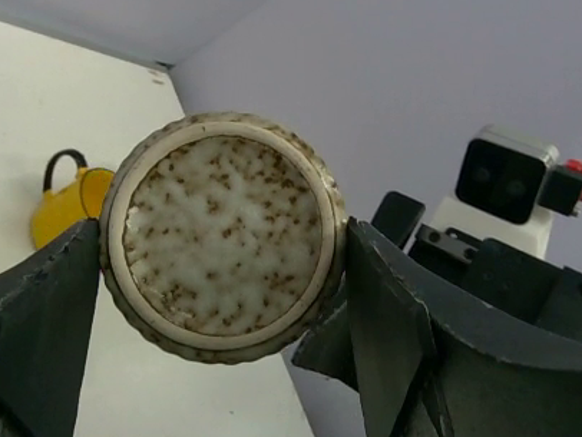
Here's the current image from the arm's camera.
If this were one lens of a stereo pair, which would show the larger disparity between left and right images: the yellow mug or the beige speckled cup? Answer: The beige speckled cup.
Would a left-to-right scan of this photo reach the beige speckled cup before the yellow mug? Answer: No.
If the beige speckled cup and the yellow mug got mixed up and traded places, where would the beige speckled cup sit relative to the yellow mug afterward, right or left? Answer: Left.
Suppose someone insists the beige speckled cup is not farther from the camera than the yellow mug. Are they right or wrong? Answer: Right.
